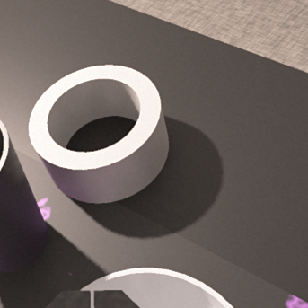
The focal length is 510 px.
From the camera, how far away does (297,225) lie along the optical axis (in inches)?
14.58

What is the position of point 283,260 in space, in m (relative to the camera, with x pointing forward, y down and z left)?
(0.356, 0.072, -0.085)

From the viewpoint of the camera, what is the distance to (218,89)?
457 mm

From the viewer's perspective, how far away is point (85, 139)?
446mm

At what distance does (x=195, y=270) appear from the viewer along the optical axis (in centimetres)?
36.0

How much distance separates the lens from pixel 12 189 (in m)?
0.312

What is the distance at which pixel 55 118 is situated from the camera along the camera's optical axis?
1.374 feet

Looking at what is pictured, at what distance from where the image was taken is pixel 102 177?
0.375m

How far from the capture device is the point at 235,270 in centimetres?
35.6

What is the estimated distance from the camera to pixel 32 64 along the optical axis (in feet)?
1.700
